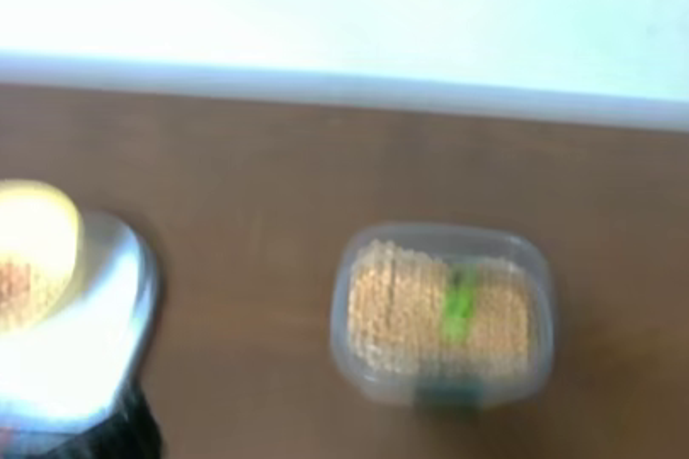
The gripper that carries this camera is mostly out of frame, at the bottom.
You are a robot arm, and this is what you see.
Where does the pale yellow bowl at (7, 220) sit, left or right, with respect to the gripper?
Left
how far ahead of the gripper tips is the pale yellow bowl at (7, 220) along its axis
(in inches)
12.0 in
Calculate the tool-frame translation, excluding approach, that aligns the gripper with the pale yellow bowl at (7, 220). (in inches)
Left: 12.4 in, down: 3.4 in
